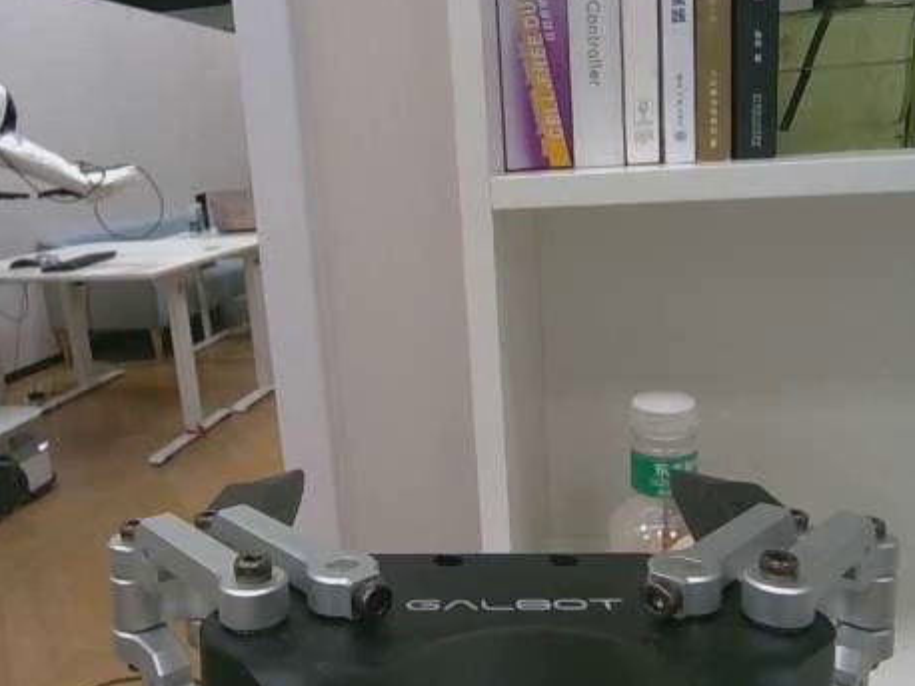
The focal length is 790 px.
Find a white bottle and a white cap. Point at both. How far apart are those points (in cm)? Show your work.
White bottle: at (648, 523), depth ≈ 47.9 cm
White cap: at (666, 415), depth ≈ 46.8 cm
Gap in the image plane ≈ 6.8 cm
Depth gap = 47.9 − 46.8 = 1.1 cm
Total distance = √(gap in the image plane² + depth gap²) = √(6.8² + 1.1²) = 6.9 cm
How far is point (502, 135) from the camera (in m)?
0.483
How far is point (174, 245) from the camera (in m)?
3.691
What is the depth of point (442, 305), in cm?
71.9
